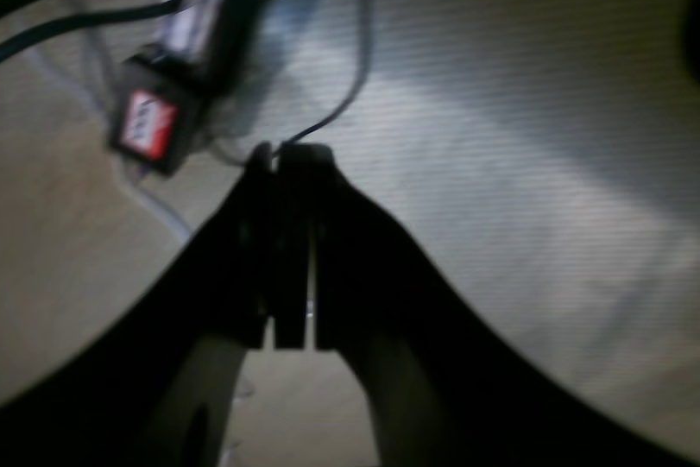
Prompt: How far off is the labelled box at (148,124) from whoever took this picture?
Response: I'd estimate 53.2 cm.

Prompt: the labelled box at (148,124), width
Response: Maybe 8.9 cm.

